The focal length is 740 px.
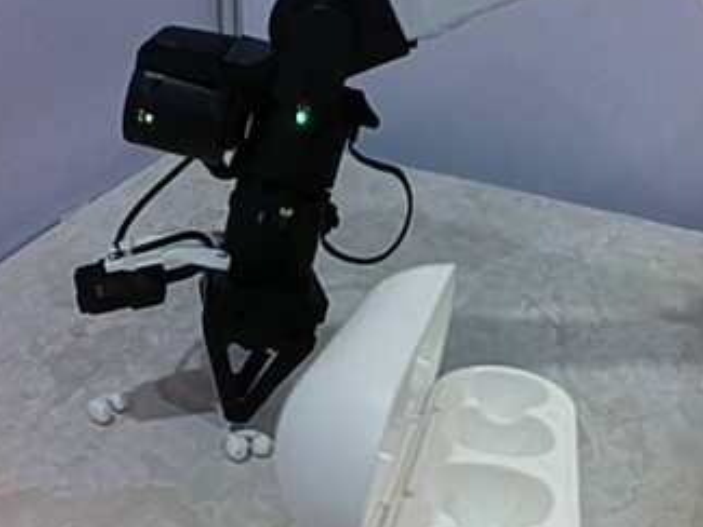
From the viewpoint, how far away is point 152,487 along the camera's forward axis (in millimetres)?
421

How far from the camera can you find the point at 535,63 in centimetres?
74.0

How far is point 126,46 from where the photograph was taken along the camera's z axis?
0.751m

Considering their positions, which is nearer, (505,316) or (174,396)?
(174,396)

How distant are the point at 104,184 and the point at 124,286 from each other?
405 millimetres

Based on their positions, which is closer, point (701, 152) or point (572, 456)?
point (572, 456)

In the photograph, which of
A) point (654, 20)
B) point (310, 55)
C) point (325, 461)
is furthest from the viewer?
point (654, 20)

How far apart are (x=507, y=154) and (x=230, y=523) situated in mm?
544

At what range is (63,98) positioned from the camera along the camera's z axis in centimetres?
68.9

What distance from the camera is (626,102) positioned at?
712 millimetres

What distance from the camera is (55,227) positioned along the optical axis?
68.4cm

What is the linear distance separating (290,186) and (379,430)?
0.337 metres

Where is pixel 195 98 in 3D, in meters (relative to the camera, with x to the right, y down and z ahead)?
(-0.086, -0.089, 0.388)

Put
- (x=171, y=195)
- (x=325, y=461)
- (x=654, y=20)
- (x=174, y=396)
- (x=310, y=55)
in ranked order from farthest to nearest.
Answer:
(x=171, y=195) > (x=654, y=20) > (x=174, y=396) > (x=310, y=55) > (x=325, y=461)

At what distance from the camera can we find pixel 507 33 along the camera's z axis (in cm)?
74.0

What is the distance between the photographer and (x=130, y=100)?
0.391m

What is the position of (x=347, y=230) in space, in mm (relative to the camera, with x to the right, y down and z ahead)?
(-4, -31, 682)

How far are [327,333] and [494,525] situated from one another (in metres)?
0.470

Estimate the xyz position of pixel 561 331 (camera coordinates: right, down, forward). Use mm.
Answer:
(161, 53, 548)

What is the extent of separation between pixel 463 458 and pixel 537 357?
1.466ft

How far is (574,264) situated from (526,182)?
205 millimetres

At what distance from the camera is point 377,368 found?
85mm

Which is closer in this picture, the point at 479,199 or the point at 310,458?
the point at 310,458
